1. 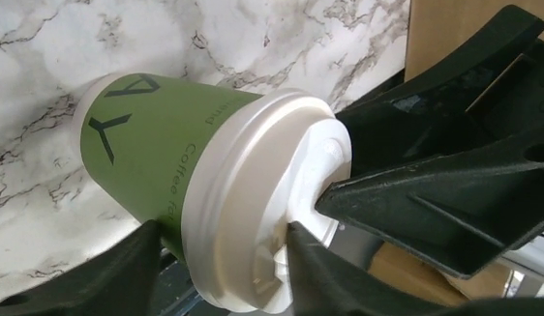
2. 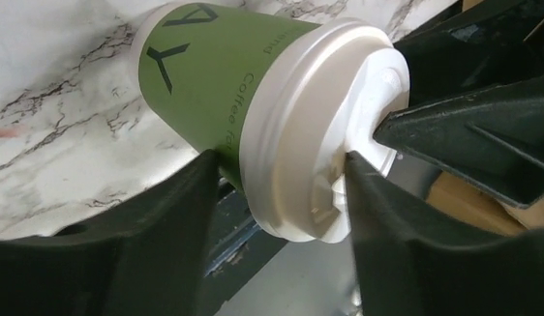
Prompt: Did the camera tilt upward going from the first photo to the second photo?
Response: No

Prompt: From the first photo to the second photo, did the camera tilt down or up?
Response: Down

